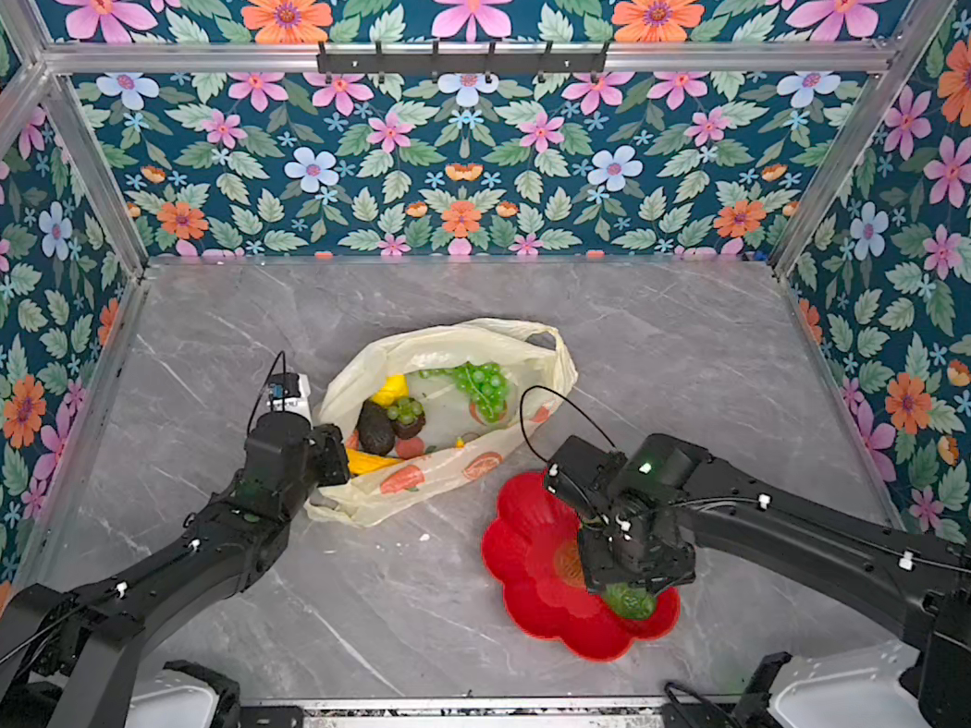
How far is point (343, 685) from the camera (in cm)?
80.0
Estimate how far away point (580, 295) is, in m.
1.19
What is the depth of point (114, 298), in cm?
122.3
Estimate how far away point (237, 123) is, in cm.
105.0
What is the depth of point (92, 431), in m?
1.06
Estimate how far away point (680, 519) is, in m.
0.56
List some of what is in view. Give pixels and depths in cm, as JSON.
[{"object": "black hook rail", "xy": [436, 63], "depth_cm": 93.9}]
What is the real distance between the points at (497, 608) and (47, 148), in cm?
90.4
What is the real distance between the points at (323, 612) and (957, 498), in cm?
83.1
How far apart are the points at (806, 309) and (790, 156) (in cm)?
28.5
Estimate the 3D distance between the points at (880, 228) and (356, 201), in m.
0.82
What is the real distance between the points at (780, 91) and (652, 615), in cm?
77.0
